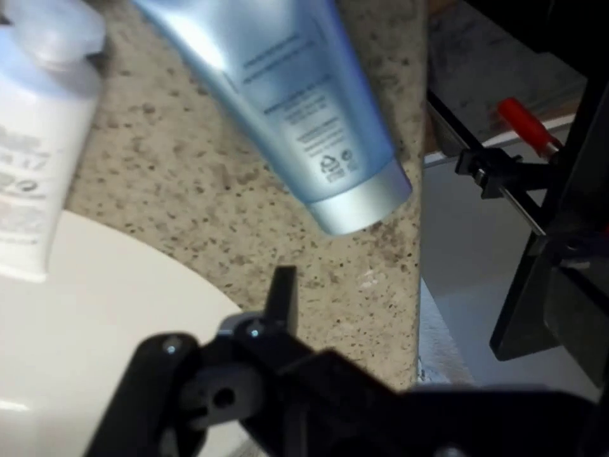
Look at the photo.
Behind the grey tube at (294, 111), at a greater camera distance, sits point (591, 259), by 16 cm.
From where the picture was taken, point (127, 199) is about 19 cm away.
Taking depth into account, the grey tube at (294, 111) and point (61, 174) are 7 cm apart.
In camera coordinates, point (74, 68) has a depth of 13 cm.
